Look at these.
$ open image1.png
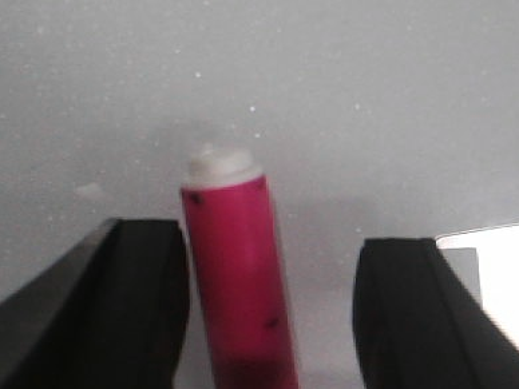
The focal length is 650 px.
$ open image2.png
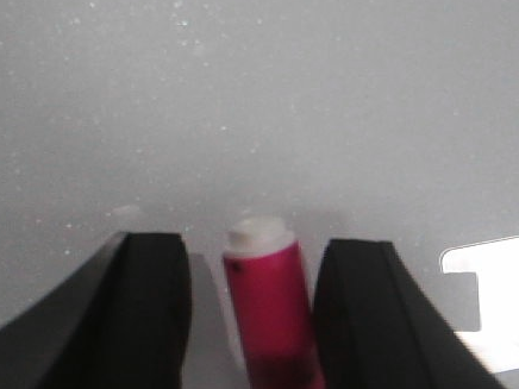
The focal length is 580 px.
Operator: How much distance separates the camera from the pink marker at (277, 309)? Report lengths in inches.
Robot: 4.4 inches
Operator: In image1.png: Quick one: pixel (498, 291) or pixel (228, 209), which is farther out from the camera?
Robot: pixel (498, 291)
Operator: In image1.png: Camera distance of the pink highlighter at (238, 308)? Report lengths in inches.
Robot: 4.4 inches
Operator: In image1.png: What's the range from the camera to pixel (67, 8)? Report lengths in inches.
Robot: 4.7 inches
